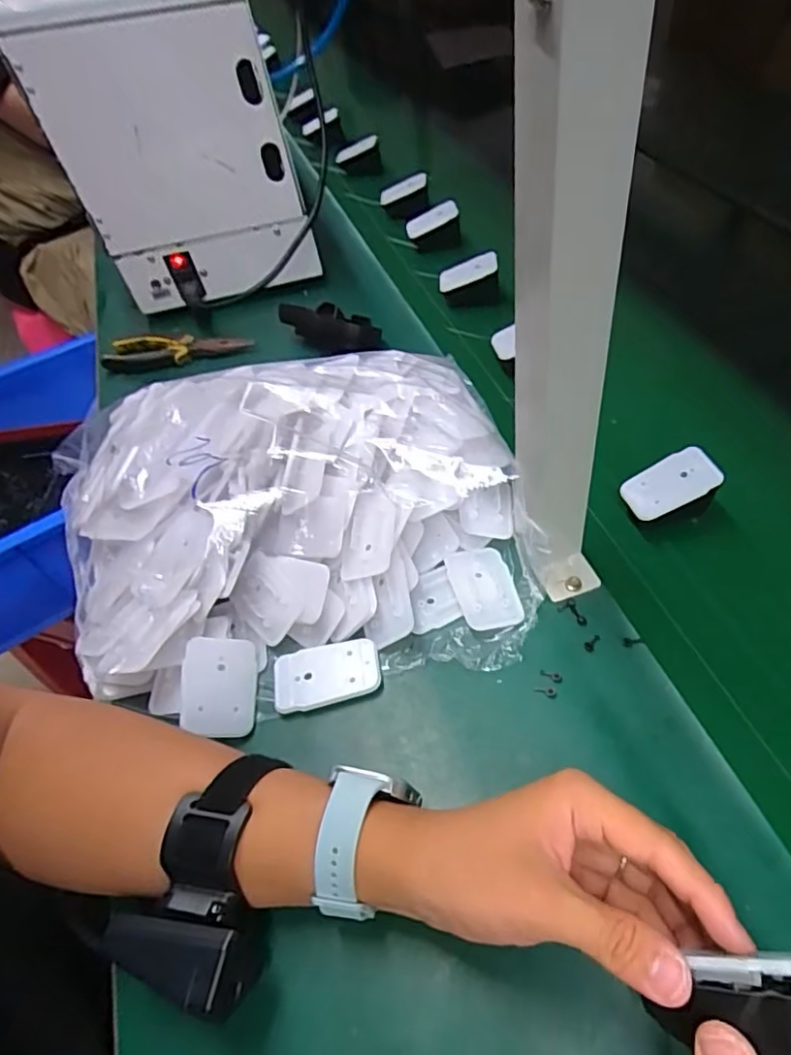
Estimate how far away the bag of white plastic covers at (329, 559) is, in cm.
43.1
